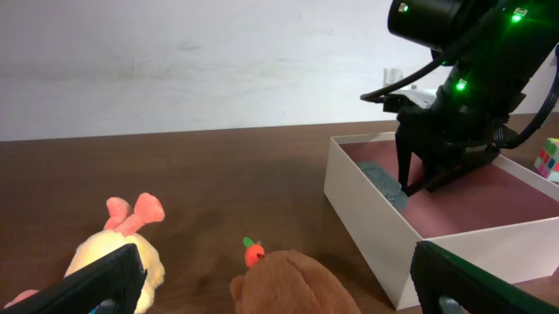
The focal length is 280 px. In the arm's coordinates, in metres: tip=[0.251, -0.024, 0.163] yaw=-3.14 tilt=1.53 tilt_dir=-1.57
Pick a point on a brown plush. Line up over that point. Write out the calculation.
Brown plush: pixel (288, 284)
Going straight down, the gripper lands: below the image
Offset right in the image ~ 0.008 m
Offset up in the image ~ 0.057 m
Image right, in the arm's axes = (cos(yaw), sin(yaw)) = (cos(-3.14), sin(-3.14)) = (-1.000, -0.002)
Image up, in the arm's axes = (-sin(yaw), cos(yaw)) = (0.002, -1.000)
Move = offset right * image right + offset up * image up = 0.008 * (-1.000, -0.002) + 0.057 * (0.002, -1.000) = (-0.008, -0.057) m
Target = tip + move = (0.251, -0.024) + (-0.008, -0.057) = (0.243, -0.081) m
Distance to move = sqrt((-0.008)**2 + (-0.057)**2) = 0.058 m
Lined up to begin with (within 0.02 m)? 0.058 >= 0.02, so no
